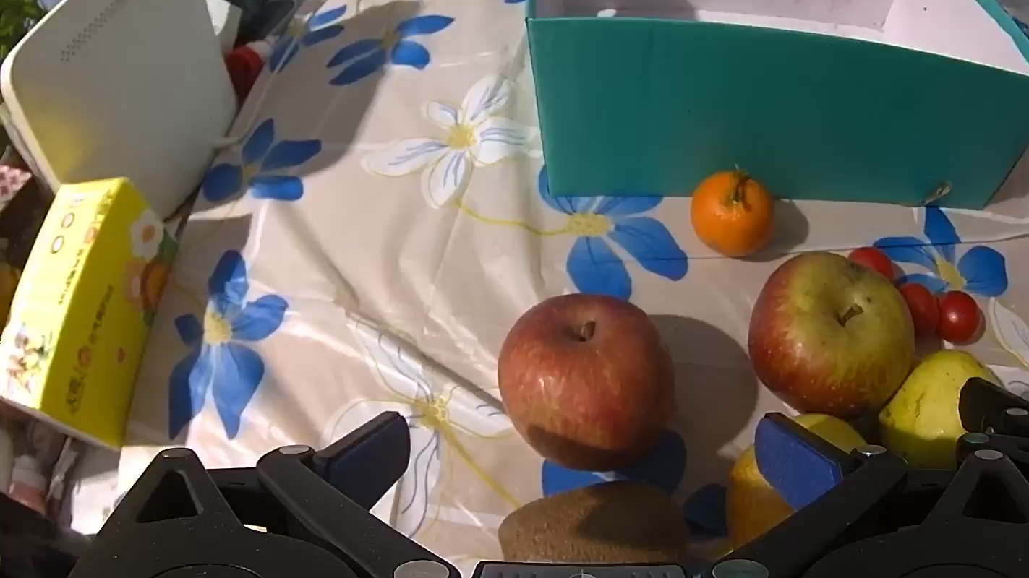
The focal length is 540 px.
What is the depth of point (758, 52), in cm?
19.8
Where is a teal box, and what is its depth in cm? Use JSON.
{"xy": [813, 48], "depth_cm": 19.2}
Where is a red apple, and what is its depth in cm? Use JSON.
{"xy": [584, 365], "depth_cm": 17.5}
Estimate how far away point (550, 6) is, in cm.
28.5
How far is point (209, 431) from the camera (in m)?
0.220
